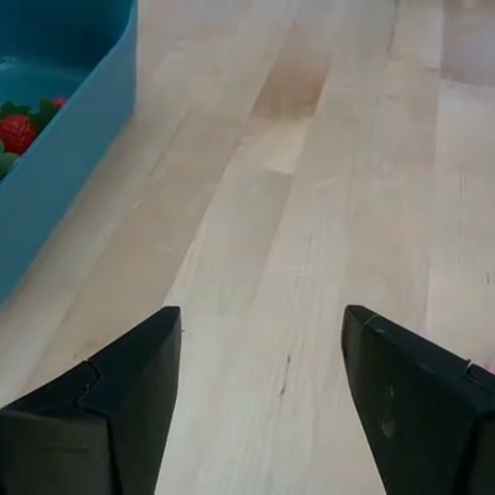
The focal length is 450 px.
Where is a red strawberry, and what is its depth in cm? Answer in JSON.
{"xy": [13, 129], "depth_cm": 28.7}
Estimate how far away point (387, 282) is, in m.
0.26
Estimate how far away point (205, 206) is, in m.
0.29
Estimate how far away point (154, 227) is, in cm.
28.0
